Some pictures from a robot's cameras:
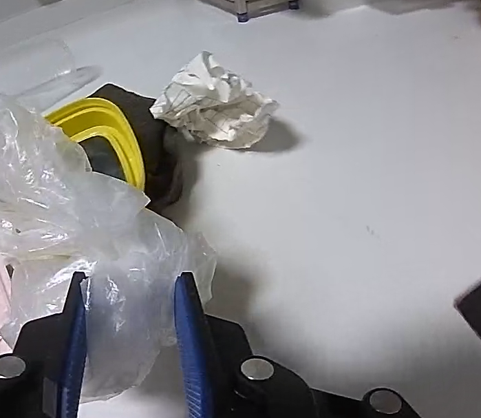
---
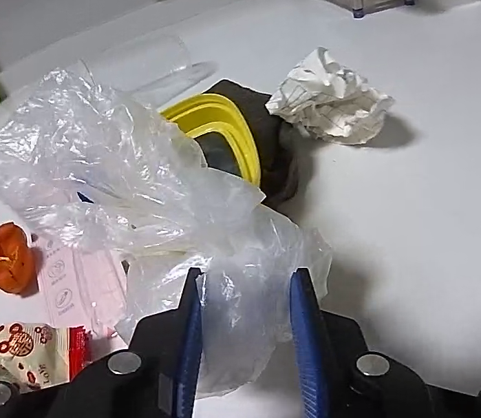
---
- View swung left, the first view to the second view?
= yes
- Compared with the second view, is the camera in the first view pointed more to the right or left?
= right
